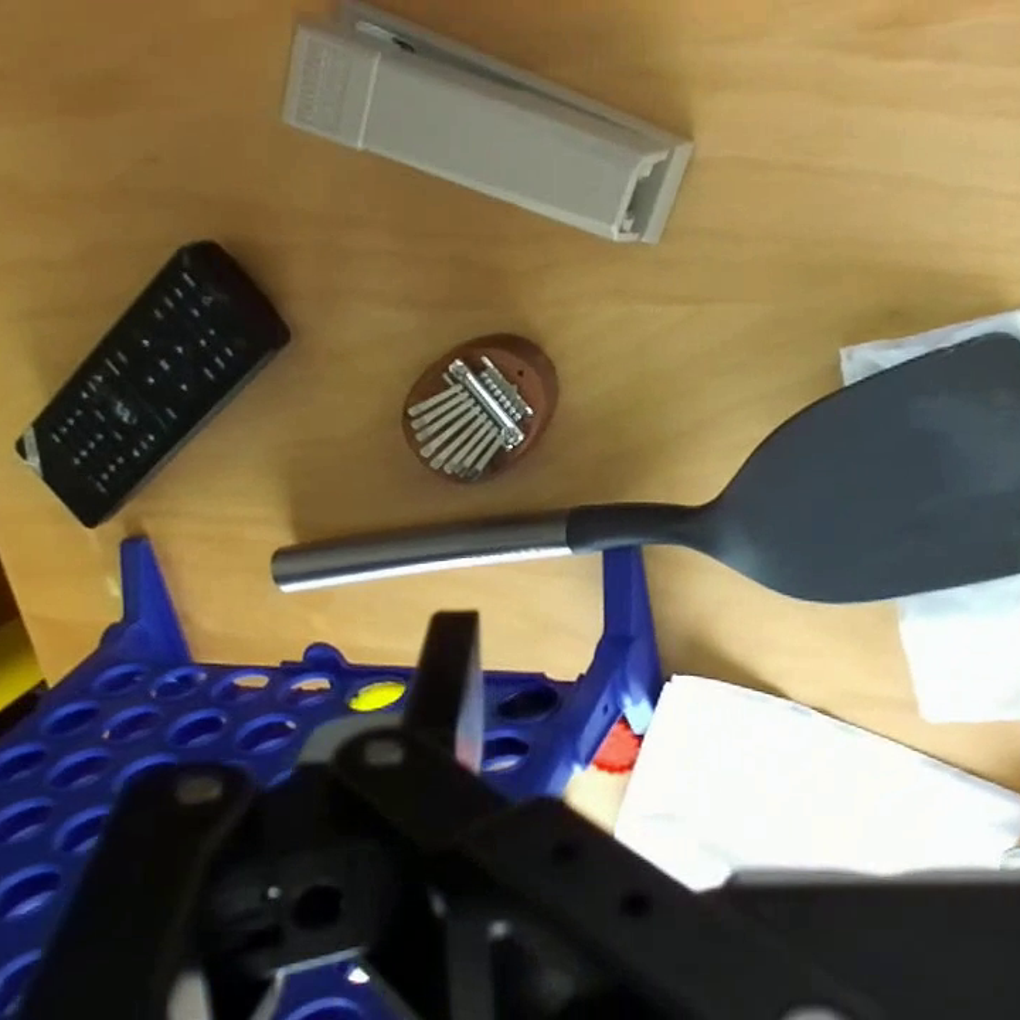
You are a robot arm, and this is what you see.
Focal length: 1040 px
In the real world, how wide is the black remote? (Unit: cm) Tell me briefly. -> The physical width of the black remote comes out to 5.6cm.
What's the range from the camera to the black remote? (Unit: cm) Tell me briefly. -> Along the camera's viewing axis, the black remote is 44.0cm out.
